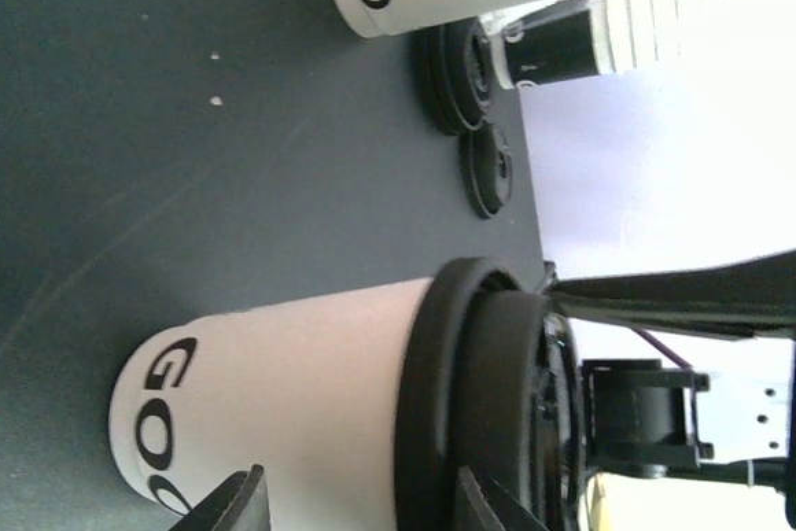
tool tip to the tapered paper cup at [290, 421] along axis (centimetres) = 2.3
the tapered paper cup at [290, 421] lateral offset from jaws (centimetres) = 1.6 left
